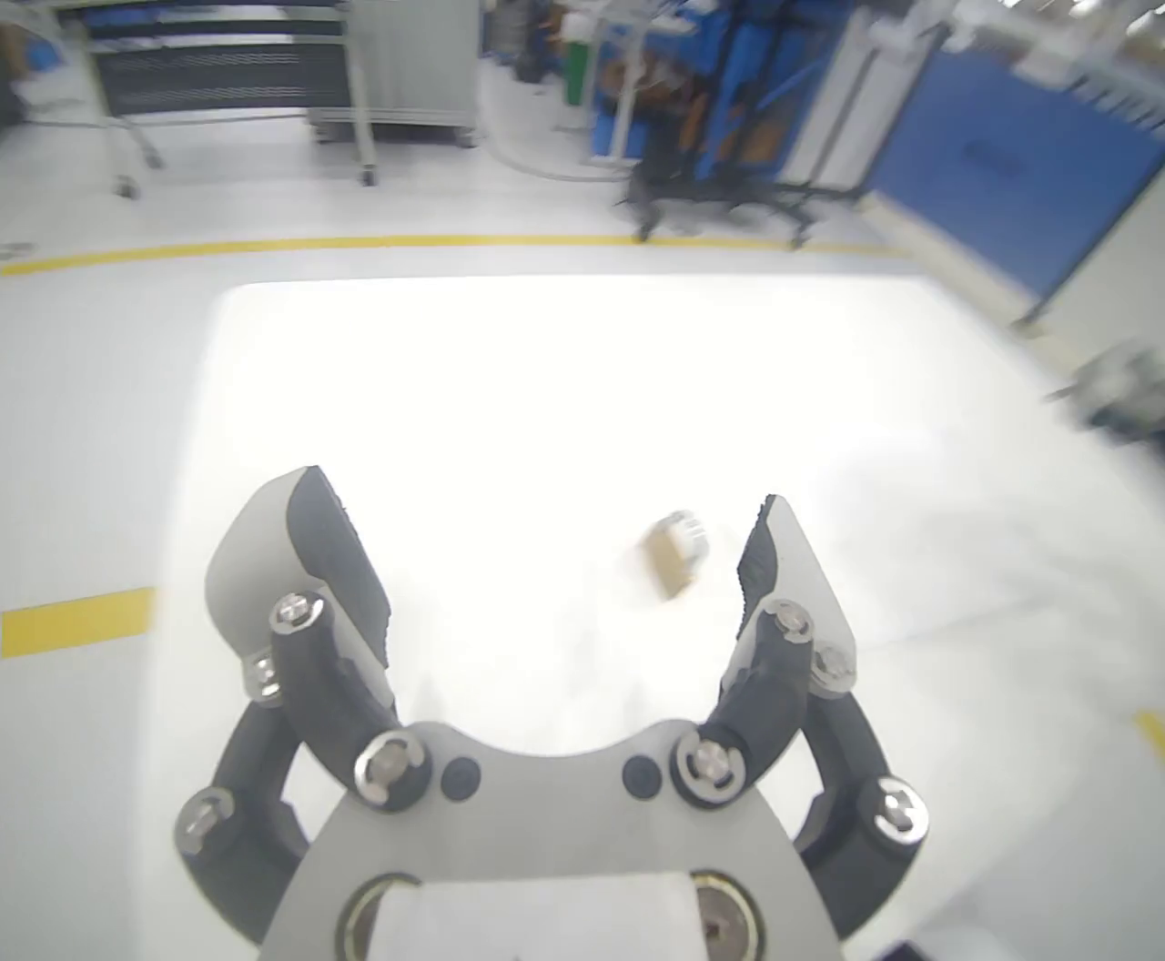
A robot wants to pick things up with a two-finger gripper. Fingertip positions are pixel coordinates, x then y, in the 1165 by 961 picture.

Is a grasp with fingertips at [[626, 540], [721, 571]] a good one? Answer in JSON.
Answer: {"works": true}

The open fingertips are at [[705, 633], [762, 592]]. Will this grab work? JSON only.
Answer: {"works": false, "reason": "misses"}

